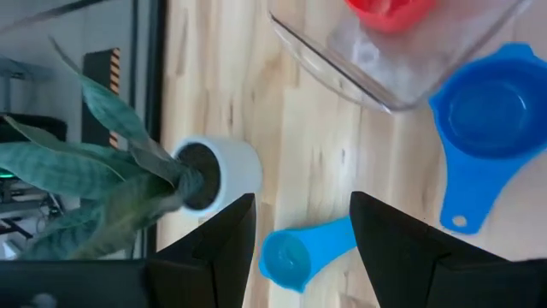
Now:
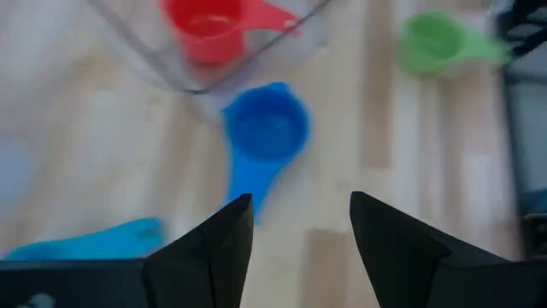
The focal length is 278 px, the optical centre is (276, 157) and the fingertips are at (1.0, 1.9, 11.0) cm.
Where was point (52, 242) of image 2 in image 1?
[289, 231]
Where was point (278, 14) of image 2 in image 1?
out of view
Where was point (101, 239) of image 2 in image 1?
[326, 235]
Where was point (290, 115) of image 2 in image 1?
[532, 86]
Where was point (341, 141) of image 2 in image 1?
out of view
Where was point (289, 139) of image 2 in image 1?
[529, 122]
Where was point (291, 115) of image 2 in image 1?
[533, 86]
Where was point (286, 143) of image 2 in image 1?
[525, 129]
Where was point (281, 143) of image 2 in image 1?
[517, 128]
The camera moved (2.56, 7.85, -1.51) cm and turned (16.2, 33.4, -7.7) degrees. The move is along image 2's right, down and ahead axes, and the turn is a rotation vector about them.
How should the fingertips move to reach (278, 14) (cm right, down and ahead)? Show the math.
Match in image 1: out of view, so can't triangulate
Depth ~ 29.9 cm
Right of the camera = (x - centre x) * depth / focal length = (278 - 276) * 29.9 / 278 = 0.2 cm
Down from the camera = (y - centre y) * depth / focal length = (14 - 157) * 29.9 / 278 = -15.4 cm
From the fingertips = (right, down, depth) - fingertips = (0.2, -15.4, 29.9) - (1.0, 1.9, 11.0) = (-0.8, -17.3, 18.9) cm
Between the fingers? no
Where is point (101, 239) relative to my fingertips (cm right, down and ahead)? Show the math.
Match in image 1: (326, 235)
Lens distortion: small
With the camera's turn undone = (326, 235) rotated by (-16.2, -33.4, 7.7) degrees = (130, 339)
Parallax in y = 339 - 239 = 100 px
Pixels from centre = 339 - 157 = 182 px
Depth = (focal length * move down - pixels from centre * move ahead) / parallax = (278 * 7.85 - 182 * (-1.51)) / 100 = (2182.3 - (-274.82)) / 100 = 2457.12 / 100 = 24.6 cm
Right of the camera ~ -15.7 cm
Down from the camera ~ 7.4 cm
From the fingertips = (right, down, depth) - fingertips = (-15.7, 7.4, 24.6) - (1.0, 1.9, 11.0) = (-16.7, 5.5, 13.6) cm
Between the fingers? no
